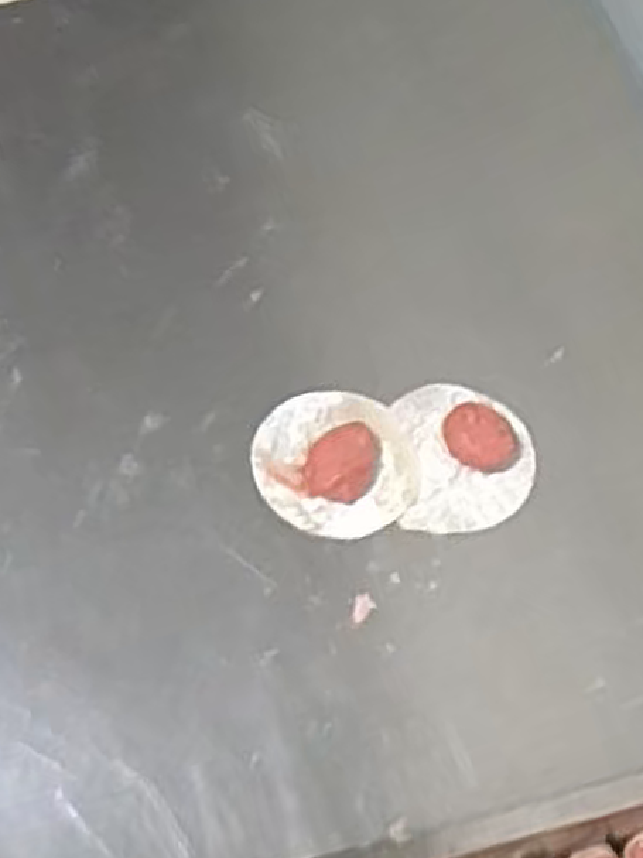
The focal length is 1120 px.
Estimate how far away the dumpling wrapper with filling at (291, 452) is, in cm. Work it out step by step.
Opposite edges: (249, 466), (413, 466)
Real size ≈ 8.3 cm
Size in pixels = 413 − 249 = 164 px
Distance = focal length × real size / size in pixels = 1120 × 8.3 / 164 = 56.7 cm
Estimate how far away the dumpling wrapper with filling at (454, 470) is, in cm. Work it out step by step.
Opposite edges: (454, 384), (454, 536)
Real size ≈ 7.9 cm
Size in pixels = 536 − 384 = 152 px
Distance = focal length × real size / size in pixels = 1120 × 7.9 / 152 = 58.2 cm
